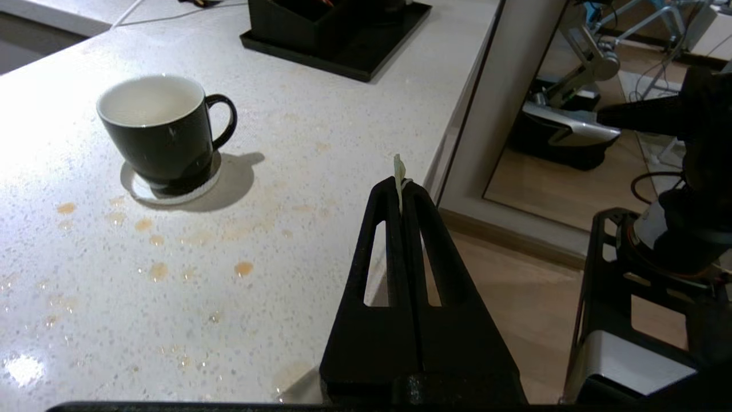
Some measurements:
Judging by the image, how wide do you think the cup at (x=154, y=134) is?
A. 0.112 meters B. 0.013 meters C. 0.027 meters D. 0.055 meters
A. 0.112 meters

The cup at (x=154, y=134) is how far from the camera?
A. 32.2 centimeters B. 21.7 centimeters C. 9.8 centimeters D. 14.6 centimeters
A. 32.2 centimeters

